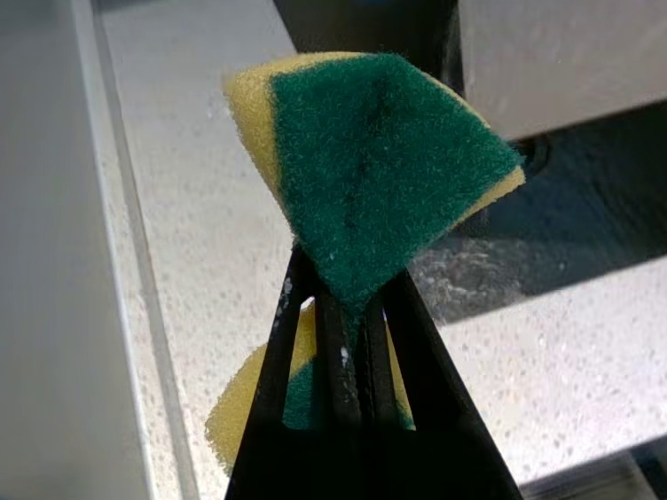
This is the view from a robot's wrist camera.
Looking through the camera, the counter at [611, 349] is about 348 millimeters away.
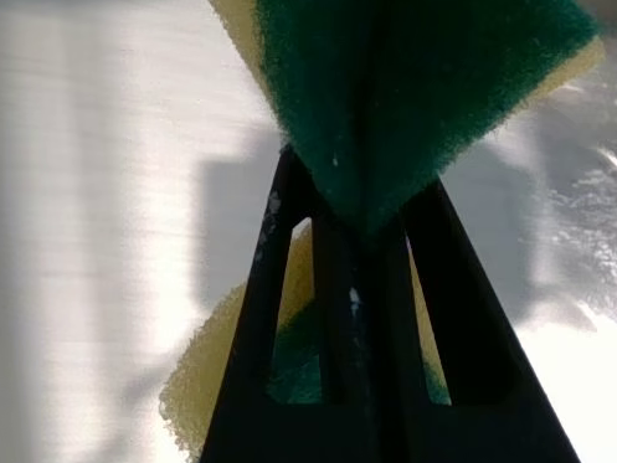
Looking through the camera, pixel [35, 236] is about 331 millimeters away.
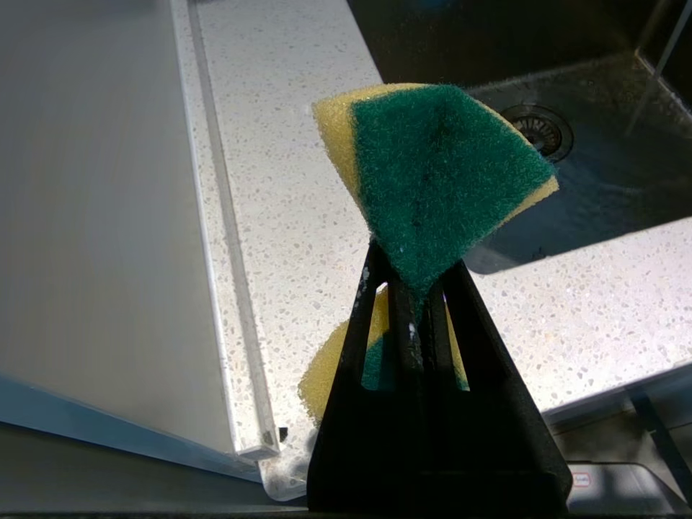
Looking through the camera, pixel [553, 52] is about 702 millimeters away.
